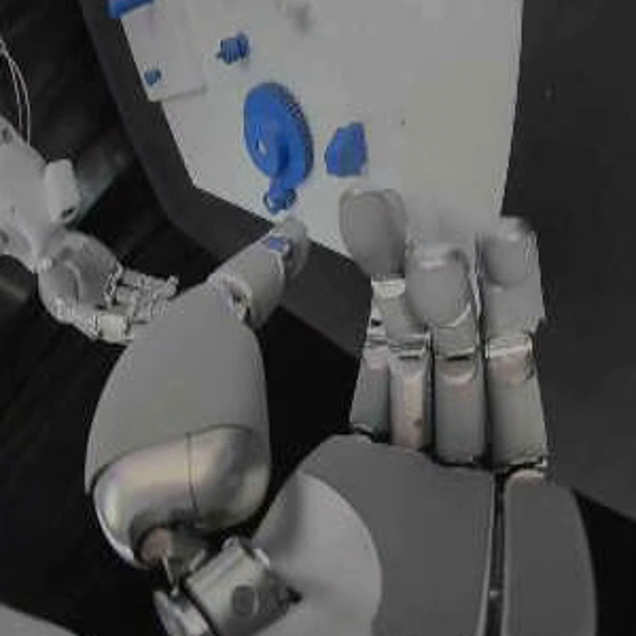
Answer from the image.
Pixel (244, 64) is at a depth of 16.4 cm.
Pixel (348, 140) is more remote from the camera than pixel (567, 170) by 4.8 cm.
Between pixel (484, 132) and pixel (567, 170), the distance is 3.8 cm.
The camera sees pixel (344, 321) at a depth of 31.7 cm.
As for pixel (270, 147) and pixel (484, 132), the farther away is pixel (270, 147).
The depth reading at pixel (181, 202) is 52.7 cm.
